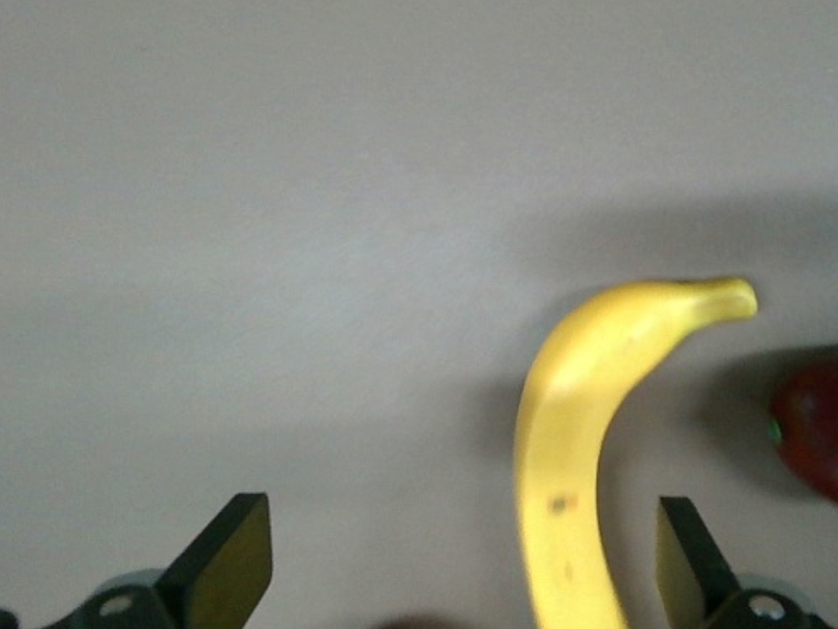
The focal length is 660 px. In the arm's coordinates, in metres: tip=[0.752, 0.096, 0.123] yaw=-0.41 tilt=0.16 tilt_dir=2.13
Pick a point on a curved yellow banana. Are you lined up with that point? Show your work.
Curved yellow banana: pixel (602, 350)
Where the gripper would land: (511, 439)
Offset right in the image ≈ 0.036 m
Offset up in the image ≈ 0.035 m
Image right, in the arm's axes = (cos(yaw), sin(yaw)) = (cos(-0.41), sin(-0.41)) = (0.917, -0.399)
Image up, in the arm's axes = (-sin(yaw), cos(yaw)) = (0.399, 0.917)
Move = offset right × image right + offset up × image up = 0.036 × (0.917, -0.399) + 0.035 × (0.399, 0.917) = (0.047, 0.018) m
Target = tip + move = (0.752, 0.096) + (0.047, 0.018) = (0.799, 0.114) m
Distance to move = √(0.047² + 0.018²) = 0.050 m
Lined up (within 0.02 m)? 0.050 ≥ 0.02, so no
